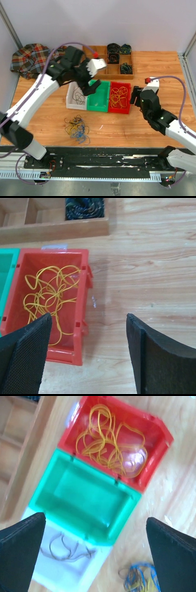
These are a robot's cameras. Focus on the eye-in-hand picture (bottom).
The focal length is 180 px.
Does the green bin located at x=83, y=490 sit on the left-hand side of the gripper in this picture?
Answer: yes
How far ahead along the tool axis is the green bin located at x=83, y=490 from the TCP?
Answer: Ignoring sideways offset, the green bin located at x=83, y=490 is ahead of the fingertips along the approach axis by 17.8 centimetres.
